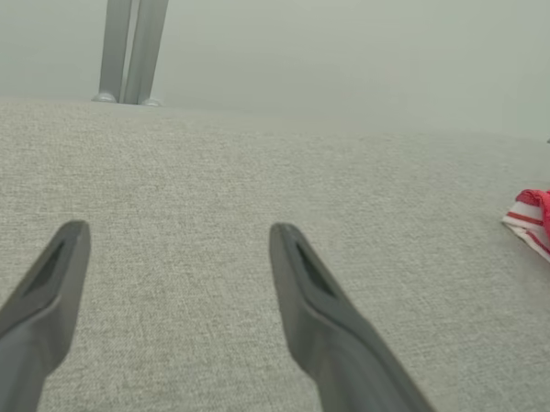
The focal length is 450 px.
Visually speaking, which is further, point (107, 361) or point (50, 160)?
point (50, 160)

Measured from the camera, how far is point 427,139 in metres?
0.474

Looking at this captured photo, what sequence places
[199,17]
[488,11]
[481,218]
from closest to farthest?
[481,218], [199,17], [488,11]

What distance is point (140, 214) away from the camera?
0.223 m

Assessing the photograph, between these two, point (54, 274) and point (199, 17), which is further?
point (199, 17)

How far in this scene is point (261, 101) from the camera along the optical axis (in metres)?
0.744

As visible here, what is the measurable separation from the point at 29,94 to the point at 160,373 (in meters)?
0.561

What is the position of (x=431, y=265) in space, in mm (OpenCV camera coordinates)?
(84, 33, 273)

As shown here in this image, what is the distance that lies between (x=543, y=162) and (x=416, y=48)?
37.0 cm

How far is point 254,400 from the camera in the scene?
164mm

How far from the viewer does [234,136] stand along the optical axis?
346 mm

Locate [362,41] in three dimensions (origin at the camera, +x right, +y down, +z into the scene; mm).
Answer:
(132, -260, 758)

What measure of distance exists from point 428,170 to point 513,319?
6.30 inches

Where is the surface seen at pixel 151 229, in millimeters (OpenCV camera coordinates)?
(-61, 12, 216)

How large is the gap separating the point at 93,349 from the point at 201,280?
61 mm

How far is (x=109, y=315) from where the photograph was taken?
0.548 feet

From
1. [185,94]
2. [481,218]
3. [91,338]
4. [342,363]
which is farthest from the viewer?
[185,94]

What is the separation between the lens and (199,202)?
0.248m

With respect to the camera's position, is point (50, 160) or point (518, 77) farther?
point (518, 77)

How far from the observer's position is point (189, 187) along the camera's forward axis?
25.8cm

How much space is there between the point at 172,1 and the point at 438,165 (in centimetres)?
39.8

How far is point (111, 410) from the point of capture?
14.0cm

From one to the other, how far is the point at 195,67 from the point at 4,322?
0.636 m
